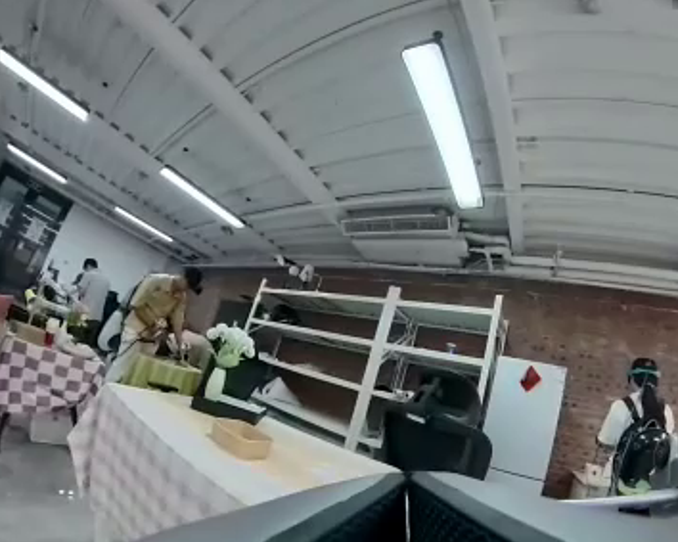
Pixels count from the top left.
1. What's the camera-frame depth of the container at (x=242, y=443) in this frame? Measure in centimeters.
57.5 cm
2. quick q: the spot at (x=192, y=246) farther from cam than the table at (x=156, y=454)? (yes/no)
Yes
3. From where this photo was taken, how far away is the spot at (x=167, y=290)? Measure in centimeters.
238.9 cm
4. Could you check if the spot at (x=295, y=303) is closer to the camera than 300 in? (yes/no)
Yes
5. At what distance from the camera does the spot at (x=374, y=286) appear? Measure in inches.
144.4 in
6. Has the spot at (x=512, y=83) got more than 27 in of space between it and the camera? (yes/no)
Yes
